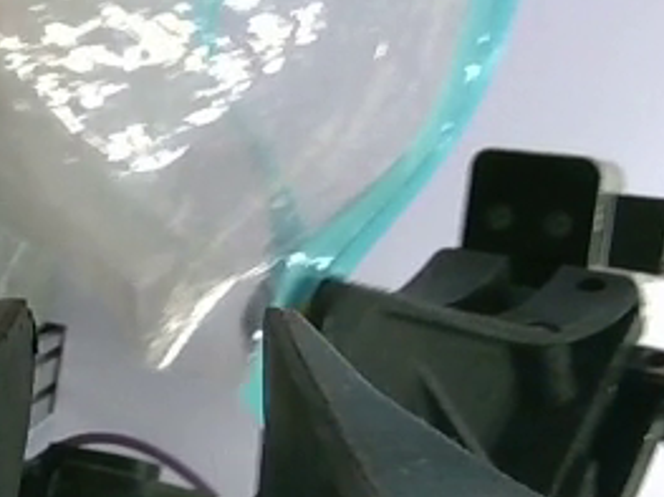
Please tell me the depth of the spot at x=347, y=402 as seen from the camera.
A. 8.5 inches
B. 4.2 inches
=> B.
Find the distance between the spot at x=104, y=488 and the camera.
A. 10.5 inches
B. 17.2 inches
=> B.
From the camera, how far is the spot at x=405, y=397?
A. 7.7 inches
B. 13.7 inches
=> A.
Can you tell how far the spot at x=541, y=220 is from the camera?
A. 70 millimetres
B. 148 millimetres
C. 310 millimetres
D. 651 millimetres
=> C.
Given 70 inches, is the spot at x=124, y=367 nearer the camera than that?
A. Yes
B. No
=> A.
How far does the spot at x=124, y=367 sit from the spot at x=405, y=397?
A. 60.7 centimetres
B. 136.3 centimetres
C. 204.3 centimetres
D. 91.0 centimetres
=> A.
